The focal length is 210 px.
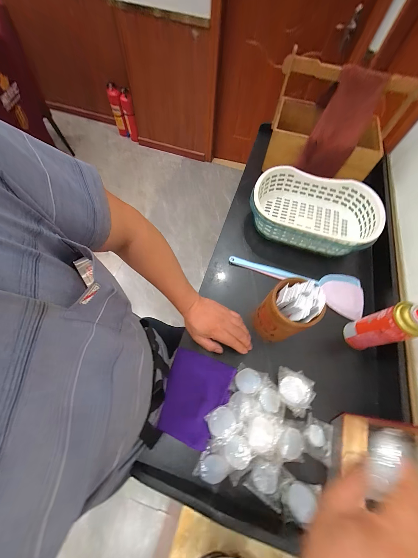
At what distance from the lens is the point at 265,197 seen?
0.727 meters

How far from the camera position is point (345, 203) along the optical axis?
0.686 metres

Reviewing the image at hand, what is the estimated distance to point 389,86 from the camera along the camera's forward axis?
583 millimetres

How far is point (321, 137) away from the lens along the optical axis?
69.0 cm

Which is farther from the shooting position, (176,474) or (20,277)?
(176,474)

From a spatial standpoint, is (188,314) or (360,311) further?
(360,311)

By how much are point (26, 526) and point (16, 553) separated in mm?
15

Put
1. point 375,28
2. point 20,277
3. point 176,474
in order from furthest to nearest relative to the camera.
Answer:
point 375,28, point 176,474, point 20,277

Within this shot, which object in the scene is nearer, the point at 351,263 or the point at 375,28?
the point at 351,263

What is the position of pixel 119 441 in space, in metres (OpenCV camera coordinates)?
(-0.120, 0.217, 0.282)

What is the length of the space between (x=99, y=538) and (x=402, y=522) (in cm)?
146.4

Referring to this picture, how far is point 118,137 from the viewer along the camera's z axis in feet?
6.923

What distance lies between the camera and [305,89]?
0.787 m

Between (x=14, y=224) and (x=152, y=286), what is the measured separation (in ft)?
4.426

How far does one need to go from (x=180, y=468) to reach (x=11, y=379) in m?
0.381

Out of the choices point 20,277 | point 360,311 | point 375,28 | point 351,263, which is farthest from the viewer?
point 375,28

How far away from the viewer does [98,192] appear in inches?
11.10

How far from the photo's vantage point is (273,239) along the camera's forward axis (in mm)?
645

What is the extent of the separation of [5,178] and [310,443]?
61.0 centimetres

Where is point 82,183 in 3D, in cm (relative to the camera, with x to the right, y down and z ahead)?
(-16.0, -12.1, 26.8)

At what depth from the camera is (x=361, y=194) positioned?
2.093 feet

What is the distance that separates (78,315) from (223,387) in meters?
0.353

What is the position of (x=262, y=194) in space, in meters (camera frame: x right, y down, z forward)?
(0.178, -0.279, 0.701)
